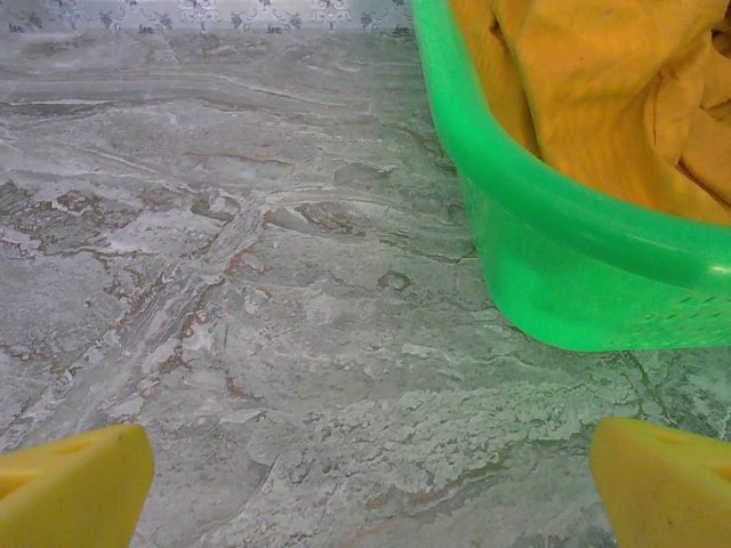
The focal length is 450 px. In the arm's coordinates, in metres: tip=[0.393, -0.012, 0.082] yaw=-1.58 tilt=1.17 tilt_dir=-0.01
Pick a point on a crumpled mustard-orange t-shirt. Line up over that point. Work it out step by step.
Crumpled mustard-orange t-shirt: at (605, 93)
Where the gripper would land: (370, 520)
Offset right in the picture ~ 0.111 m
Offset up in the picture ~ 0.164 m
Picture right, in the arm's axes = (cos(yaw), sin(yaw)) = (cos(-1.58), sin(-1.58)) = (-0.009, -1.000)
Picture up, in the arm's axes = (-sin(yaw), cos(yaw)) = (1.000, -0.009)
Move = offset right * picture right + offset up * picture up = 0.111 * (-0.009, -1.000) + 0.164 * (1.000, -0.009) = (0.163, -0.112) m
Target = tip + move = (0.393, -0.012) + (0.163, -0.112) = (0.556, -0.124) m
Distance to move = sqrt(0.163**2 + (-0.112)**2) = 0.198 m
Already lined up (within 0.02 m)? 0.198 >= 0.02, so no
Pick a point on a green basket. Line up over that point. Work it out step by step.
Green basket: at (571, 275)
Where the gripper would land: (370, 520)
Offset right in the picture ~ 0.058 m
Offset up in the picture ~ 0.049 m
Picture right, in the arm's axes = (cos(yaw), sin(yaw)) = (cos(-1.58), sin(-1.58)) = (-0.009, -1.000)
Picture up, in the arm's axes = (-sin(yaw), cos(yaw)) = (1.000, -0.009)
Move = offset right * picture right + offset up * picture up = 0.058 * (-0.009, -1.000) + 0.049 * (1.000, -0.009) = (0.048, -0.058) m
Target = tip + move = (0.393, -0.012) + (0.048, -0.058) = (0.441, -0.070) m
Distance to move = sqrt(0.048**2 + (-0.058)**2) = 0.075 m
Already lined up (within 0.02 m)? 0.075 >= 0.02, so no
